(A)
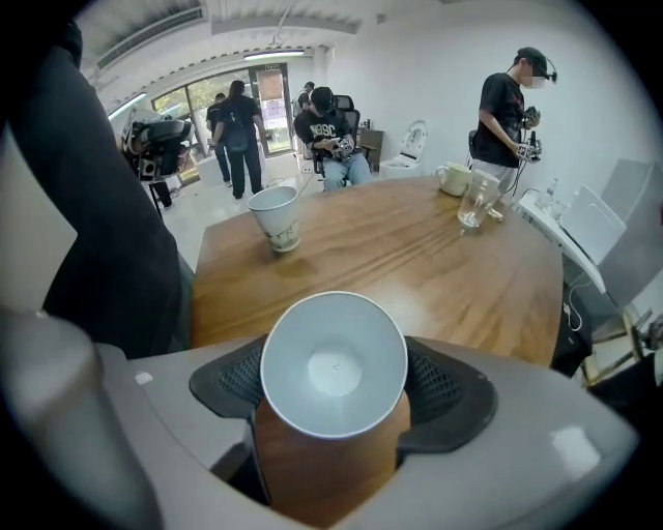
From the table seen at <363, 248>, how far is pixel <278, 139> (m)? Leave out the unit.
5.15
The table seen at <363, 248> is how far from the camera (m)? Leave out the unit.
0.25
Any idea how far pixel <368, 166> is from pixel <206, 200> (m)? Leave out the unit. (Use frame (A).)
2.76
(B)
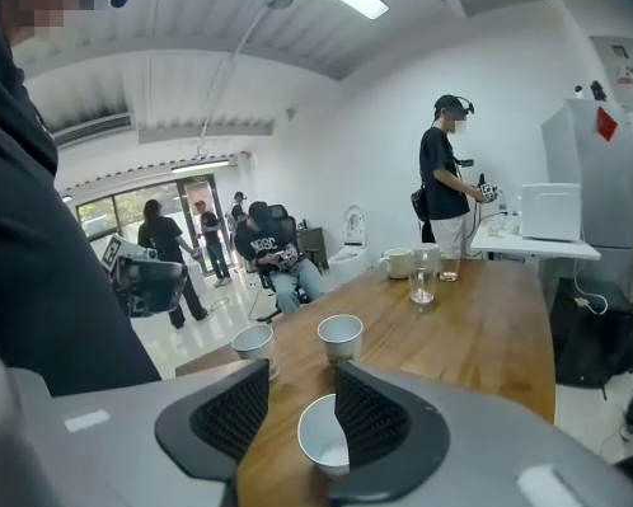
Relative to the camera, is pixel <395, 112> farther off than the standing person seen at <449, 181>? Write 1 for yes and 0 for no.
1
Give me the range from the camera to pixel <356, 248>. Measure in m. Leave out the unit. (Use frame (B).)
2.49
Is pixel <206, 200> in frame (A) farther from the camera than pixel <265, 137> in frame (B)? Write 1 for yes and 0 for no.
0
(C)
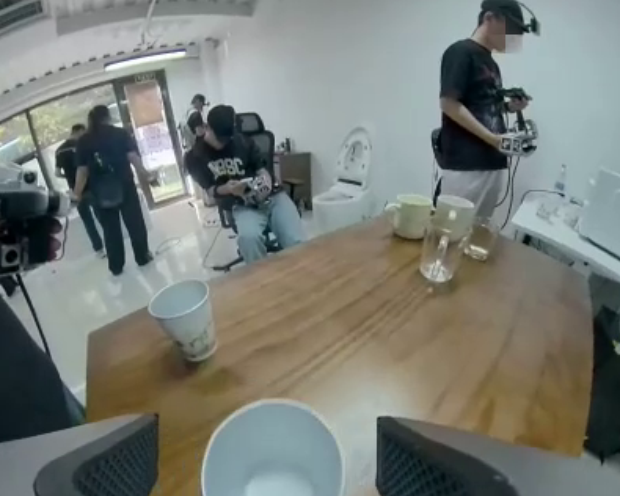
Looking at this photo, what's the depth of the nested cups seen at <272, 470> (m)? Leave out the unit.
0.14
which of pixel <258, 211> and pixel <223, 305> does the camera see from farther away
pixel <258, 211>
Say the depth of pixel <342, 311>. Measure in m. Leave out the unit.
0.35
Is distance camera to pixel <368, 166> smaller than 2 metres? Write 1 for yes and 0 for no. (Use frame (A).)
1
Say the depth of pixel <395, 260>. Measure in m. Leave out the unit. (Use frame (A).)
0.24
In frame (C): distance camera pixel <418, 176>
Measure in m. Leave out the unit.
2.06
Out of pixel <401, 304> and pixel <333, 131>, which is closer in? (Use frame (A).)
pixel <401, 304>
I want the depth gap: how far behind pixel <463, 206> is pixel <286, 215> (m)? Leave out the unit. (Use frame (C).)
0.98
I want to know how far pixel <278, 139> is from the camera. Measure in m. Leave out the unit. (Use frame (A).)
3.67
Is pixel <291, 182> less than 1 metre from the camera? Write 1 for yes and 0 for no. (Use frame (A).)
0
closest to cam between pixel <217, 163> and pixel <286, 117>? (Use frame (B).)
pixel <286, 117>
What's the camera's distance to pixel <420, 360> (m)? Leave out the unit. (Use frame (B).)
0.29
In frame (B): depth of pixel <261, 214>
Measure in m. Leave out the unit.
1.51
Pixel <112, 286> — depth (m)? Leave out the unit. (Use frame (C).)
1.77
